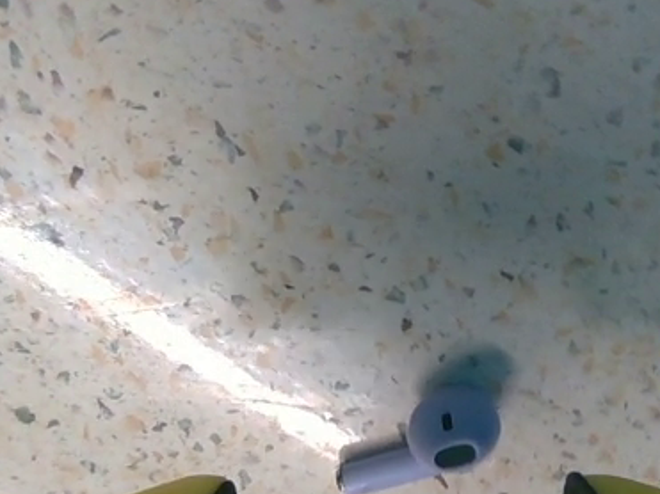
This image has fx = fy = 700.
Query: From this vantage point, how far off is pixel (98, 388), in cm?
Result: 13.0 centimeters.
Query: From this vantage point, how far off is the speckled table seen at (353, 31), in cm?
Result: 10.4 centimeters.
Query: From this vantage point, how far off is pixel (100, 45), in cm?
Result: 11.0 centimeters.
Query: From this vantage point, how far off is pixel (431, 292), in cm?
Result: 11.6 centimeters.
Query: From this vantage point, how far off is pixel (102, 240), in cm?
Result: 12.0 centimeters.
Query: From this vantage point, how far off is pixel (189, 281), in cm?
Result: 12.1 centimeters.
